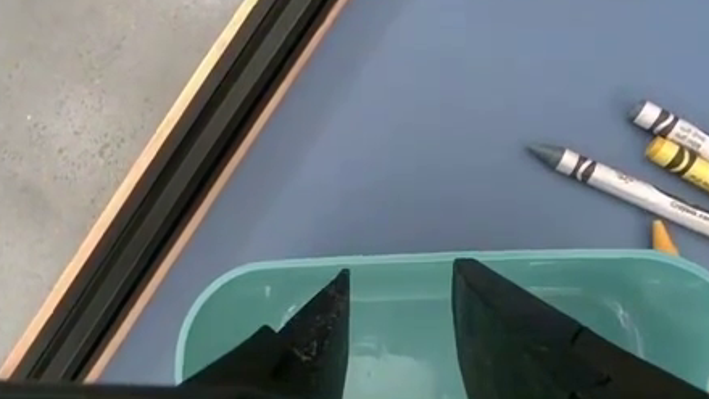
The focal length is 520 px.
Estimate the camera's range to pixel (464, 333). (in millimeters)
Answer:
95 millimeters
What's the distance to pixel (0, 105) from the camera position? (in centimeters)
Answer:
121.7 centimeters
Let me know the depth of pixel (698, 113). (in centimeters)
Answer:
18.8 centimeters
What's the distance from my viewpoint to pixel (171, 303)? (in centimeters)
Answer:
21.9 centimeters
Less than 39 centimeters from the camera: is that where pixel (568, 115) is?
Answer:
Yes
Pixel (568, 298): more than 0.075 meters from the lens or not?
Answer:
Yes
